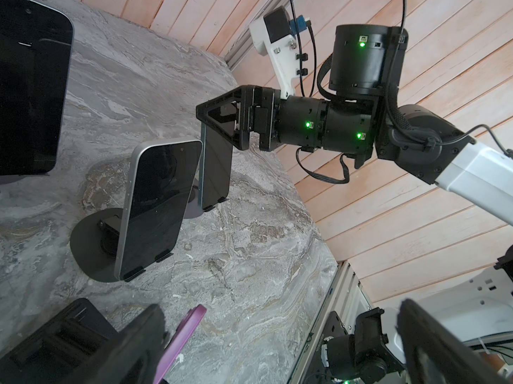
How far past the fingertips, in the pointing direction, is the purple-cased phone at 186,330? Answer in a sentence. Looking down the gripper's axis, the fingertips are behind the purple-cased phone at 186,330 by 36 mm.
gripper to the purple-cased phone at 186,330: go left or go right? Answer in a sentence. Aligning the TCP with the purple-cased phone at 186,330 requires a shift to the left.
